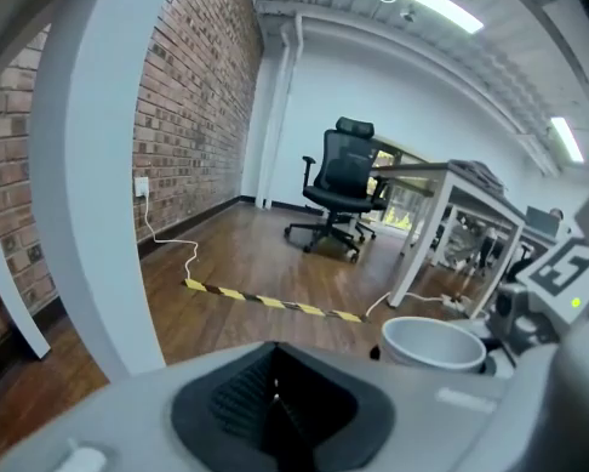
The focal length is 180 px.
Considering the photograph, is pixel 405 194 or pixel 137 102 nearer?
pixel 137 102

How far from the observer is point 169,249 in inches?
34.00

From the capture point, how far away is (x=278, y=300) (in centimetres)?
72.0

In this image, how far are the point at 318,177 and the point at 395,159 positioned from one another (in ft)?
5.636

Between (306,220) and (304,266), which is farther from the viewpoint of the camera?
(306,220)

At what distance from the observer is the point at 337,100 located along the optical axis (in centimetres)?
208.1

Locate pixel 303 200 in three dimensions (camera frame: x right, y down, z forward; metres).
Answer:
(0.129, -0.484, 2.518)

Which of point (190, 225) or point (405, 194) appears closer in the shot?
point (190, 225)

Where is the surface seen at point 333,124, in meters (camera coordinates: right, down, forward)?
(0.527, -1.426, 2.187)

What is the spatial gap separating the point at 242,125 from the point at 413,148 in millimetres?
2350

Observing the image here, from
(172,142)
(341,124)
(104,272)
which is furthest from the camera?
(341,124)

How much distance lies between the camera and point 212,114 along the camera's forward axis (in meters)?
1.165

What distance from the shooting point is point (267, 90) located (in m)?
2.055

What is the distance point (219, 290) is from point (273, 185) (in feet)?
6.347

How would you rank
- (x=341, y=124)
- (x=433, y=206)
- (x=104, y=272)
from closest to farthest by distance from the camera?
(x=104, y=272) < (x=433, y=206) < (x=341, y=124)

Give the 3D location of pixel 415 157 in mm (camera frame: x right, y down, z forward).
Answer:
(1846, -1209, 2502)

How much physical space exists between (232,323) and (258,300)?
0.166 m

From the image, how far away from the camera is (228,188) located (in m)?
1.920

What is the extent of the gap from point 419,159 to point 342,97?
1.489m

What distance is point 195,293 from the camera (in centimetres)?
62.1

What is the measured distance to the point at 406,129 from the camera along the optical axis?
225.7 centimetres

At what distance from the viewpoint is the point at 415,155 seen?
2458mm

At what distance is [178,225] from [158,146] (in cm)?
51.2
